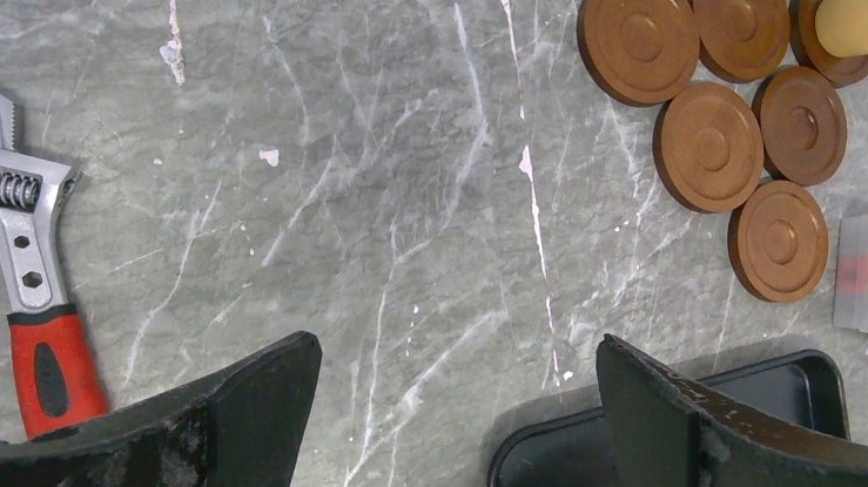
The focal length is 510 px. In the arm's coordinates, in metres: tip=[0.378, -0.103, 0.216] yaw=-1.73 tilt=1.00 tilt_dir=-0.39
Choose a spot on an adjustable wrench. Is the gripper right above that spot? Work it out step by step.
Adjustable wrench: pixel (25, 184)
Going straight down, the gripper lands at: (365, 329)
Gap right in the picture ~ -0.184 m
Gap up in the picture ~ 0.076 m
Picture right, in the arm's axes = (cos(yaw), sin(yaw)) = (cos(-1.73), sin(-1.73)) = (-0.159, -0.987)
Picture up, in the arm's axes = (-sin(yaw), cos(yaw)) = (0.987, -0.159)
Move = gap right * picture right + gap up * picture up = -0.184 * (-0.159, -0.987) + 0.076 * (0.987, -0.159) = (0.104, 0.170) m
New position = tip + move = (0.378, -0.103) + (0.104, 0.170) = (0.482, 0.067) m
Distance to move = sqrt(0.104**2 + 0.170**2) = 0.199 m
Lined up (within 0.02 m)? 0.199 >= 0.02, so no
